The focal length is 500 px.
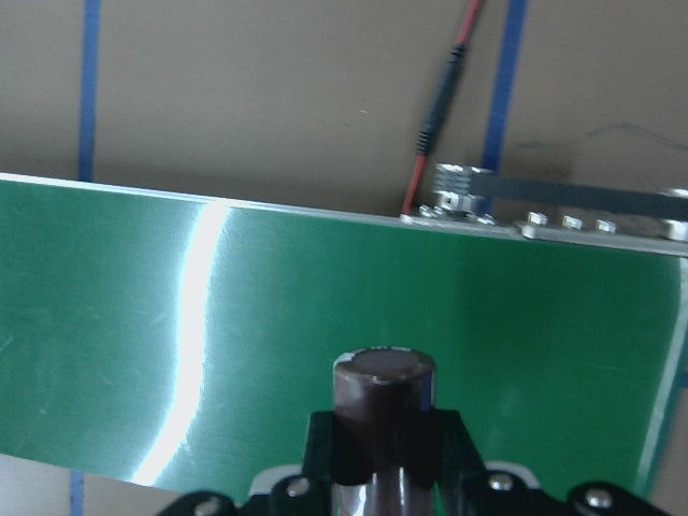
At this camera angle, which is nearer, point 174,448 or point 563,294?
point 563,294

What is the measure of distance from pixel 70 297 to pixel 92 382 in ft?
0.149

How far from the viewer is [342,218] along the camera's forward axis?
0.226m

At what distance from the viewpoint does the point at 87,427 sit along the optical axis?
0.259 meters

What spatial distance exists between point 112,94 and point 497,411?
28.1cm

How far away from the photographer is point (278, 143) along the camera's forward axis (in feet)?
0.950

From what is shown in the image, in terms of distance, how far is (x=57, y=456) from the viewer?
26.3cm

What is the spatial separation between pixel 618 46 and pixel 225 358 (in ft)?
0.837

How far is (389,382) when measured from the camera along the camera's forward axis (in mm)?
140

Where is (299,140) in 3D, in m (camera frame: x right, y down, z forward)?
(-0.030, -0.066, 0.287)

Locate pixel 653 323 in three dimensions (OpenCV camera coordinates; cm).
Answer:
(12.9, 2.9, 21.1)

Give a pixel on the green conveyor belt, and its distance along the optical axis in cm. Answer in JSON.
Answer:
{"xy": [162, 324], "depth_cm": 24.7}

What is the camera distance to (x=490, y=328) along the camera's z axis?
0.222 m

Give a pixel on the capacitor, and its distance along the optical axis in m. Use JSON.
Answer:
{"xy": [382, 392], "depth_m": 0.140}

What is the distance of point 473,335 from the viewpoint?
22.4 cm

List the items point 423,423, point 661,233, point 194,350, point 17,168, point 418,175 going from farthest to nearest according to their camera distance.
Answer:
point 17,168, point 418,175, point 194,350, point 661,233, point 423,423

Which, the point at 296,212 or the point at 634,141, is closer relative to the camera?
the point at 296,212

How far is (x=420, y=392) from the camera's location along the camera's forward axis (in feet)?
0.466

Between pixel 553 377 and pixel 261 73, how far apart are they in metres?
0.222
